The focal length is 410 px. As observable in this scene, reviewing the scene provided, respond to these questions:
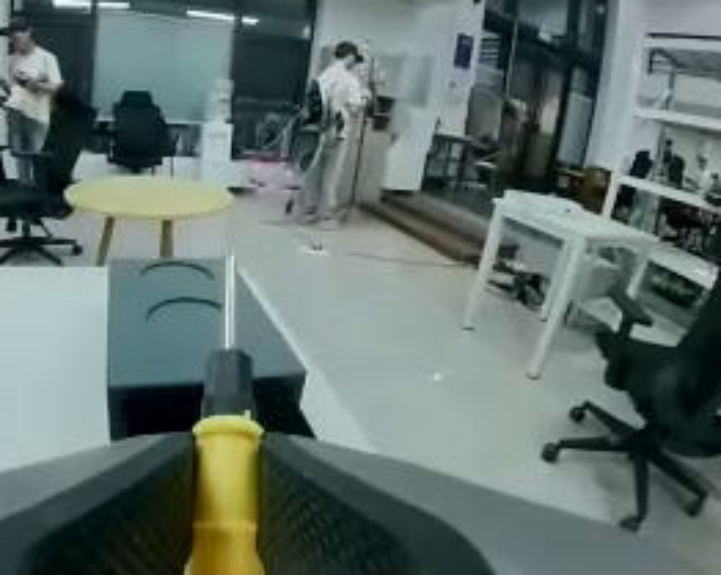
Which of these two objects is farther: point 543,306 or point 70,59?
point 70,59

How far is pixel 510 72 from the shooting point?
5.252 metres

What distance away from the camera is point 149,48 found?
3.757m

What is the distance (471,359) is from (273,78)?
3966 mm

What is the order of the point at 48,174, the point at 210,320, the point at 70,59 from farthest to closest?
the point at 70,59
the point at 48,174
the point at 210,320

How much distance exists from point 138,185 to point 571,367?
7.681ft

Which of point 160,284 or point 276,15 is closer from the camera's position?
point 160,284

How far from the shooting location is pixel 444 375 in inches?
79.53

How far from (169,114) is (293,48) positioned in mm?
1700

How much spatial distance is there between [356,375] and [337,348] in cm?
21.4

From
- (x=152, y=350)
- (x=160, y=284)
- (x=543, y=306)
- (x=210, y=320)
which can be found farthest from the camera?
(x=543, y=306)

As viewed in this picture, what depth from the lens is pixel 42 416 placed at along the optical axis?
27.2cm

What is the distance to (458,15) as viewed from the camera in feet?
15.512

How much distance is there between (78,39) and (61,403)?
4.879m

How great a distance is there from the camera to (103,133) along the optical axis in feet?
12.000

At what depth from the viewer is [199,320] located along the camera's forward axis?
0.351m

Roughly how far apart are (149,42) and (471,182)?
4411mm

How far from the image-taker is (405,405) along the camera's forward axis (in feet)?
5.762

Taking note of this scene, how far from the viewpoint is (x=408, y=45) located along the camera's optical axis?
4689 mm

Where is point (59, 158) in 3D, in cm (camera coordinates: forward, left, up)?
(185.6, 167.3, 72.7)

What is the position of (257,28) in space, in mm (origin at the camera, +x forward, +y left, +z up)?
(4202, 1063, 3023)

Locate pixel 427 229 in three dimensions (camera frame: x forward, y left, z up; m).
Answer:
(3.969, -0.638, 0.530)
